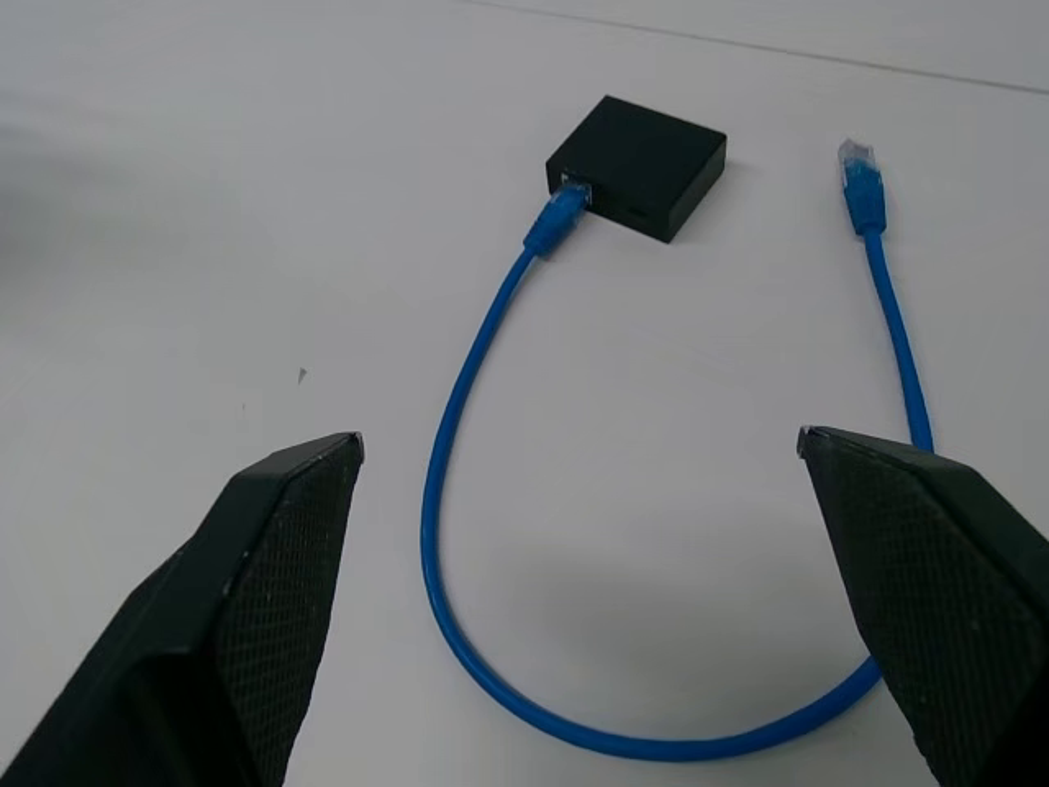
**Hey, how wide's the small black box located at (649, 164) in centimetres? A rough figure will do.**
6

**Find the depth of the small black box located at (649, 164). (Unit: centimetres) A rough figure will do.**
26

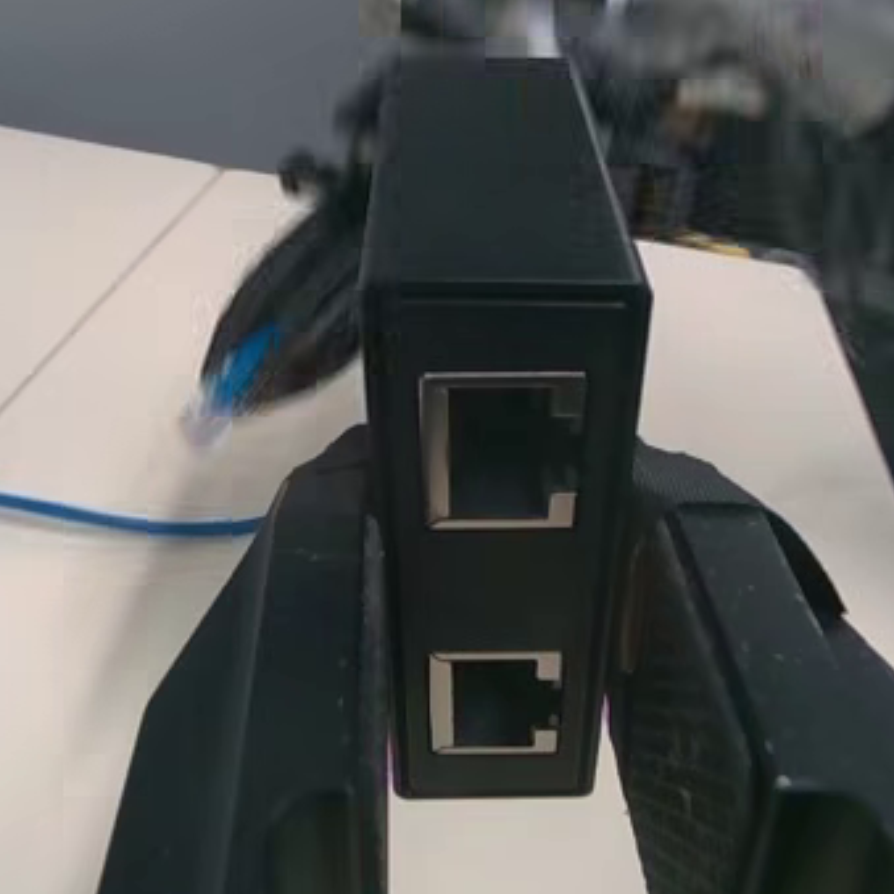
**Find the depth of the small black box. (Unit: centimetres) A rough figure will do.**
7

